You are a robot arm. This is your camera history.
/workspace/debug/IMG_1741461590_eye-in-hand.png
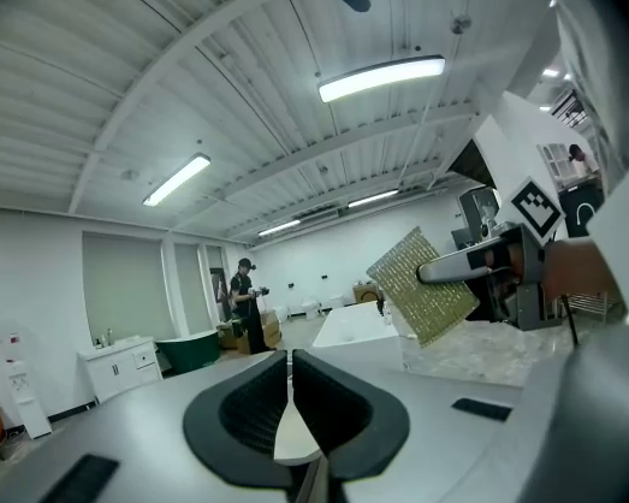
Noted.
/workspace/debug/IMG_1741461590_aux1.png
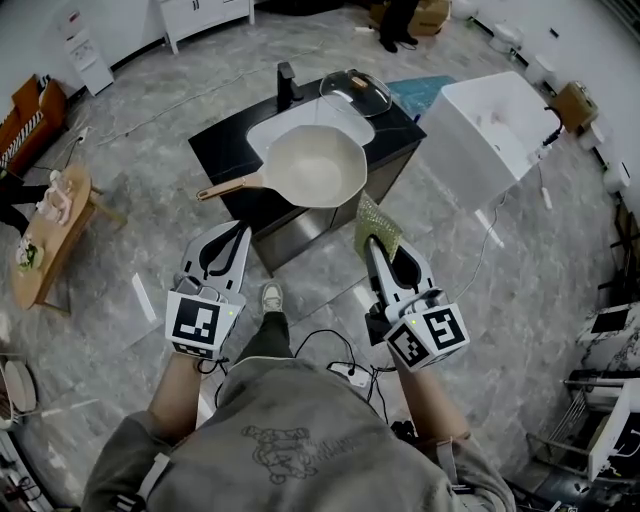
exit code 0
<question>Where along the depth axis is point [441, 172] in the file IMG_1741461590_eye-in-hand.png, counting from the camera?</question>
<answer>About 12.4 feet</answer>
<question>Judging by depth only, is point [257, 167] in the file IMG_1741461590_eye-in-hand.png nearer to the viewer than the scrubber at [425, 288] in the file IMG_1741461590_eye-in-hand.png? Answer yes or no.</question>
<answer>No</answer>
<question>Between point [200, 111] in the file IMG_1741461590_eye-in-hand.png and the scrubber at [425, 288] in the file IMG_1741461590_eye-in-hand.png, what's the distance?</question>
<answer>About 7.0 feet</answer>
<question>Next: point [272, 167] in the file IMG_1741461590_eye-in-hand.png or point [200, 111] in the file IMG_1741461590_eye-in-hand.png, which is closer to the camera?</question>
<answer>Point [200, 111] in the file IMG_1741461590_eye-in-hand.png</answer>
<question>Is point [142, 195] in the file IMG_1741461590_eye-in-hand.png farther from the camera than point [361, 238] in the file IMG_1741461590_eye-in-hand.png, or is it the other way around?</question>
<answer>Point [361, 238] in the file IMG_1741461590_eye-in-hand.png</answer>
